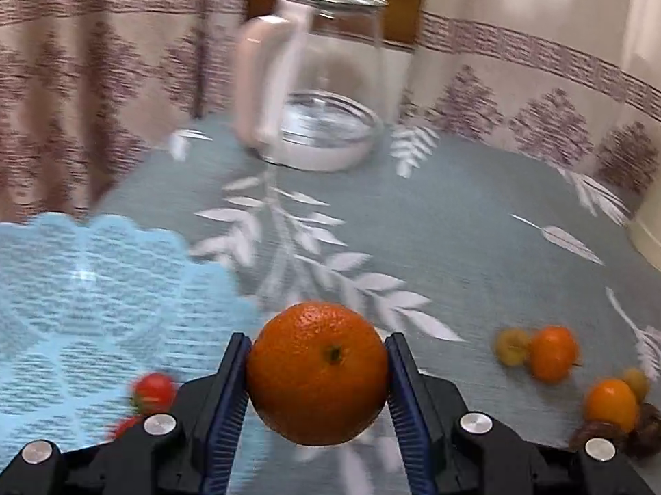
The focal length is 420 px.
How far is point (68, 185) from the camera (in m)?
0.699
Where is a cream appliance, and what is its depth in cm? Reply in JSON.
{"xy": [313, 105], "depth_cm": 45.8}
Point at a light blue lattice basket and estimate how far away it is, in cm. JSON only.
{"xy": [16, 340], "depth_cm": 20.8}
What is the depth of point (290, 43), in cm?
37.1
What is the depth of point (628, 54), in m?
0.470
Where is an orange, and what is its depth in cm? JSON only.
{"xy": [317, 364], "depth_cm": 9.8}
